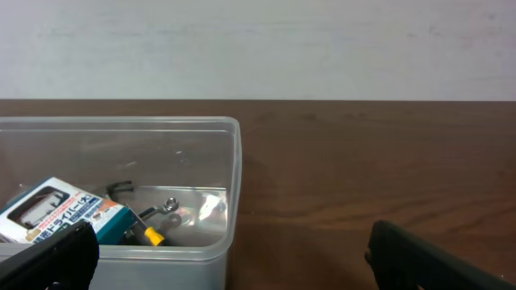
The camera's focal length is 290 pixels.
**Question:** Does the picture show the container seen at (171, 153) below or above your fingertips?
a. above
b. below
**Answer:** a

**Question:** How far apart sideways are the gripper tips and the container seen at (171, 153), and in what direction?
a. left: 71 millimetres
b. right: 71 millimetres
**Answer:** a

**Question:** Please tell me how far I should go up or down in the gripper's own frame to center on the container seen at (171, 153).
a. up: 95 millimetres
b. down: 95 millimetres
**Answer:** b

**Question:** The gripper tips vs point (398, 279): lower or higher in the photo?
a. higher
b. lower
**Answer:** a

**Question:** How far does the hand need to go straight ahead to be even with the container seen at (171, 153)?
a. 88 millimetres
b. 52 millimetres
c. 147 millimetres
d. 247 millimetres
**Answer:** d

